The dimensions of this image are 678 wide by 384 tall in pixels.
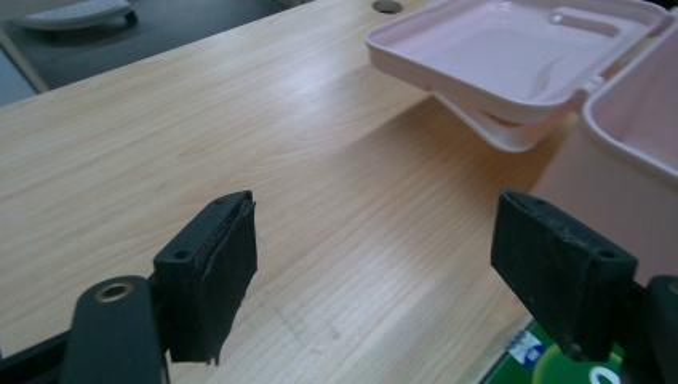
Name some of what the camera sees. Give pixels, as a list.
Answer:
- carton (552, 364)
- box lid (512, 48)
- box wall (632, 119)

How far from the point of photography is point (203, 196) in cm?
33.9

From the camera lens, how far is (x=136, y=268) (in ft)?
0.893

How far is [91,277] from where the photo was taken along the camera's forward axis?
258mm

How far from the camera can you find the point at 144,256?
11.07 inches
